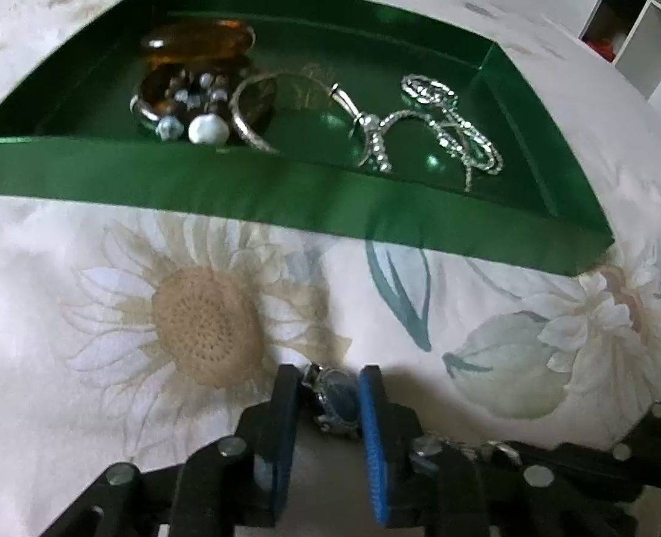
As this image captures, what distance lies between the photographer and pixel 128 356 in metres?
0.100

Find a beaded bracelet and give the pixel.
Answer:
(180, 103)

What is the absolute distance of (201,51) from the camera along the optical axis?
16.9 cm

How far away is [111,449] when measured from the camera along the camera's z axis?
85mm

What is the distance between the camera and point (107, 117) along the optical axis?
0.155m

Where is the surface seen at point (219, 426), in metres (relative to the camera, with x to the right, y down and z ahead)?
(-0.032, 0.045, 0.097)

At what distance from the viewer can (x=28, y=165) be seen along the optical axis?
0.107 m

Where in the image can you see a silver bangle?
[249, 112]

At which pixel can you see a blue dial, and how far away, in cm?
(335, 404), 10.0 cm

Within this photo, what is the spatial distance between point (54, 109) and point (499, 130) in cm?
27.3

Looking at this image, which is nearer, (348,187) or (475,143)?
(348,187)

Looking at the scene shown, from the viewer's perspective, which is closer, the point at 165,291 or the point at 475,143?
the point at 165,291

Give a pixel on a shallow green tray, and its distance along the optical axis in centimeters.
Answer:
[274, 192], 12.4 centimeters

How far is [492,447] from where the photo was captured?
10.5 centimetres

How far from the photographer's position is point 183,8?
231 millimetres

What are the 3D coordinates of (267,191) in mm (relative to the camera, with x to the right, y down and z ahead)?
(-21, -26, 124)

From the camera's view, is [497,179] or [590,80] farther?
[590,80]

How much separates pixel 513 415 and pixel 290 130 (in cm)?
15.6

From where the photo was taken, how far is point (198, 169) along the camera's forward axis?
116 mm

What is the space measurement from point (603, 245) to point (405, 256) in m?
0.099

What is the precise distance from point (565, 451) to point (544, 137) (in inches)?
7.13

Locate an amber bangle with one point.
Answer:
[200, 43]
